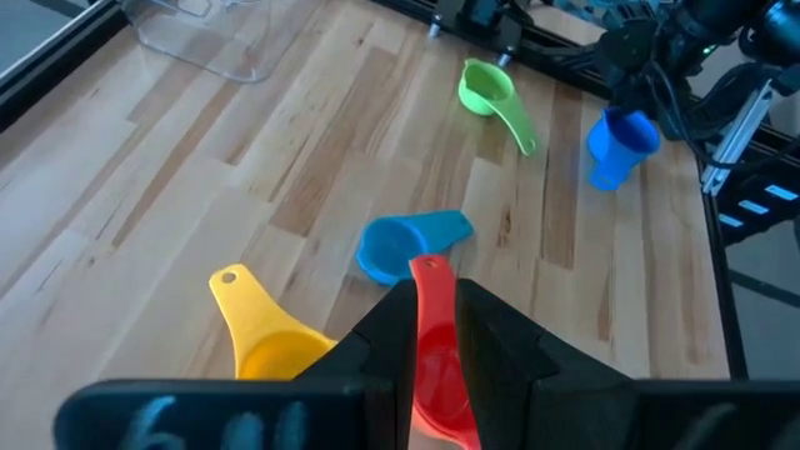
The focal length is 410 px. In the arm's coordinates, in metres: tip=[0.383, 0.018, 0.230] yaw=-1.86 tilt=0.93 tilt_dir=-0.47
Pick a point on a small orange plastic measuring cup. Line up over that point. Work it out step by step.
Small orange plastic measuring cup: pixel (443, 416)
Going straight down, the gripper lands at: (342, 416)
Error right in the picture ~ 0.065 m
Error up in the picture ~ -0.004 m
Picture right, in the arm's axes = (cos(yaw), sin(yaw)) = (cos(-1.86), sin(-1.86)) = (-0.285, -0.958)
Picture up, in the arm's axes = (-sin(yaw), cos(yaw)) = (0.958, -0.285)
Move = error right * picture right + error up * picture up = 0.065 * (-0.285, -0.958) + (-0.004) * (0.958, -0.285) = (-0.022, -0.061) m
Goal = tip + move = (0.383, 0.018) + (-0.022, -0.061) = (0.361, -0.043) m
Length of the move = sqrt((-0.022)**2 + (-0.061)**2) = 0.065 m
Lined up before the move (within 0.02 m)? 0.065 >= 0.02, so no
